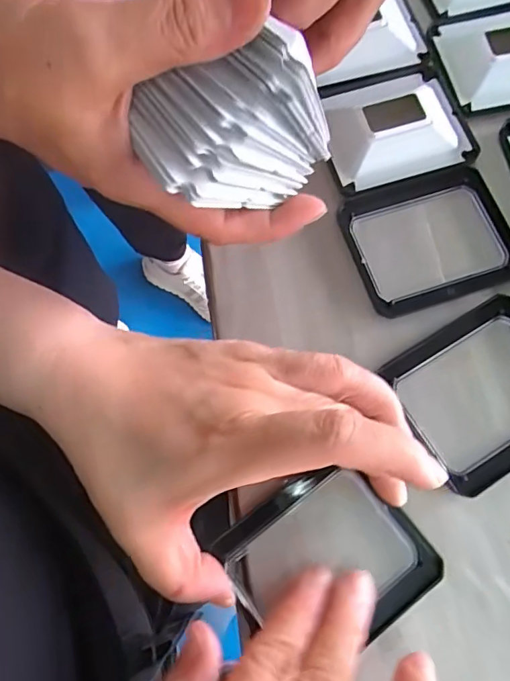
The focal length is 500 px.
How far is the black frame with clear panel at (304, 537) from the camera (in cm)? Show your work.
Edge pixels: (251, 630), (389, 505)
Physical size: about 8.0 cm
Size in the image = sqrt((389 - 251)^2 + (630 - 505)^2) = 186 px
Distance from the camera = focal length * physical size / size in the image = 500 * 8.0 / 186 = 21.5 cm
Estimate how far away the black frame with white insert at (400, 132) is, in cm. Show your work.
Edge pixels: (331, 161), (465, 123)
Physical size: about 7.7 cm
Size in the image = sqrt((465 - 331)^2 + (161 - 123)^2) = 139 px
Distance from the camera = focal length * physical size / size in the image = 500 * 7.7 / 139 = 27.7 cm
